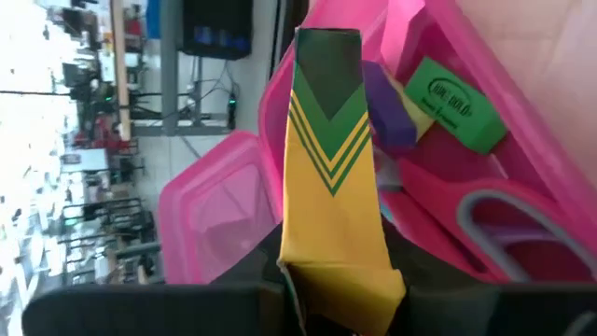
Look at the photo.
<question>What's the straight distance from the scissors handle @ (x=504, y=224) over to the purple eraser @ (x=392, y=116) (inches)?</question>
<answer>Close to 2.6 in.</answer>
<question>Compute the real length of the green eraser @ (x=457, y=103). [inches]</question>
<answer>1.9 in, roughly.</answer>
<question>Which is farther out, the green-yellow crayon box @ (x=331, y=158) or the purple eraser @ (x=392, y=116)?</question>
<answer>The purple eraser, by depth.</answer>
